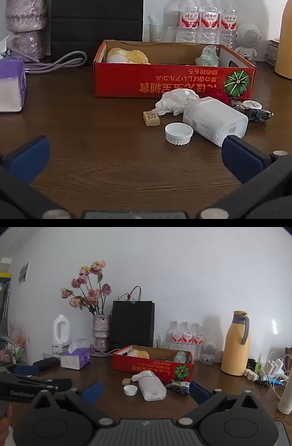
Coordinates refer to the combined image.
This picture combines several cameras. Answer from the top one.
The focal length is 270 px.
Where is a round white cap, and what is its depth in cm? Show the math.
Location: (178, 134)
Edges: (165, 134), (193, 134)
Apparent span = 193 − 165 = 28 px
Physical span ≈ 4.1 cm
Depth = focal length × physical span ÷ apparent span = 270 × 4.1 ÷ 28 = 39.5 cm
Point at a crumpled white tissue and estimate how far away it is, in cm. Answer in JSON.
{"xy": [175, 101], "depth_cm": 46.6}
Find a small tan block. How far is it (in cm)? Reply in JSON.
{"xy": [150, 118], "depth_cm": 42.7}
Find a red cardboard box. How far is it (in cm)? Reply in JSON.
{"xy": [173, 78], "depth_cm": 51.3}
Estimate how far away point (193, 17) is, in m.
0.777
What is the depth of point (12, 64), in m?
0.465
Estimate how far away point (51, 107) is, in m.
0.475
